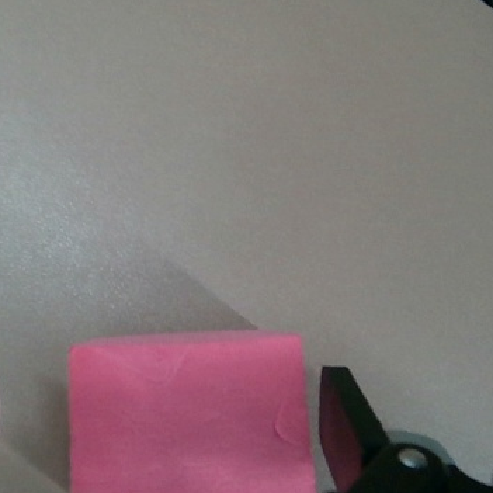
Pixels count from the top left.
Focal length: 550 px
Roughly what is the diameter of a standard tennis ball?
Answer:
A standard tennis ball is about 6.7 centimetres in diameter.
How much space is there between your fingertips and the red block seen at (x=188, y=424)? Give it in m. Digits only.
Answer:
0.032
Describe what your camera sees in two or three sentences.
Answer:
A pink block-like object sits at the bottom of the view, against a plain greyish surface. To its right is a black part with a round metal fastener, probably part of the gripper. The rest of the surface is mostly empty, with a soft shadow and a shiny patch on the left.
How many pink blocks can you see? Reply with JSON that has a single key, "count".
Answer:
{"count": 1}
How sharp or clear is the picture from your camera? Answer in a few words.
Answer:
Slightly soft and grainy.
